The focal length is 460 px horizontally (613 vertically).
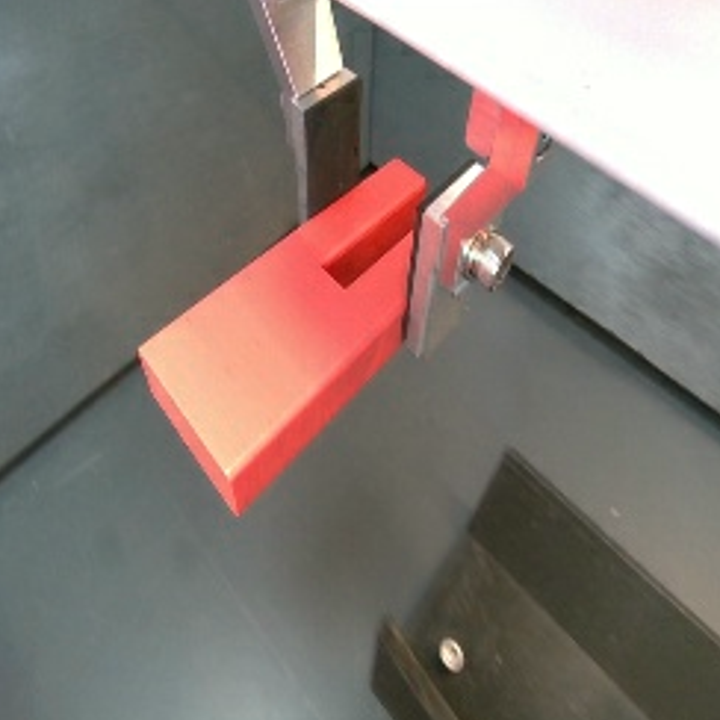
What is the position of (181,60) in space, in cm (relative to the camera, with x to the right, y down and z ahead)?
(-12.1, -15.3, 30.9)

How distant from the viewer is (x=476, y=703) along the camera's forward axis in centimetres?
20.7

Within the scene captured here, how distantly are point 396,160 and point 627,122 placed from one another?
111 millimetres

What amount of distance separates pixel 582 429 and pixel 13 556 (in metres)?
0.330

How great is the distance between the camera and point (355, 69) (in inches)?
15.22

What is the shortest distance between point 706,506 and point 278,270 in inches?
10.44

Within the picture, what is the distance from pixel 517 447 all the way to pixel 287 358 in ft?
0.653

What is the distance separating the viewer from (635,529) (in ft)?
0.837

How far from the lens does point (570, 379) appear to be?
0.993ft

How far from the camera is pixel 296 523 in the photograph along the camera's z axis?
0.253 meters

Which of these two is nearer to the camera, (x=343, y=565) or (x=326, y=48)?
(x=326, y=48)

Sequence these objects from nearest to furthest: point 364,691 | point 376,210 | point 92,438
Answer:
point 376,210 < point 364,691 < point 92,438

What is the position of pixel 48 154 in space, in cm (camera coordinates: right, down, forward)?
(-18.6, -9.2, 26.8)

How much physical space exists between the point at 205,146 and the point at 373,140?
14.5cm

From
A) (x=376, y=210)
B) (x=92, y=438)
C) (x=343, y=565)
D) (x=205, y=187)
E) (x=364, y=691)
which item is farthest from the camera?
(x=205, y=187)

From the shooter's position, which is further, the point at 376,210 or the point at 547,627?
the point at 547,627

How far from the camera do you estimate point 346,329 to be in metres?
0.127

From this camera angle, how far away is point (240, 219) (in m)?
0.334

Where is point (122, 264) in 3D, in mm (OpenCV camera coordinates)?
(-152, -46, 291)

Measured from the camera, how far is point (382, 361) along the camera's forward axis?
138 millimetres

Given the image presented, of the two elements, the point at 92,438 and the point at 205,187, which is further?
the point at 205,187

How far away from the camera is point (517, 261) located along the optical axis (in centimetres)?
33.6

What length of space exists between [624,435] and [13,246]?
1.218 feet
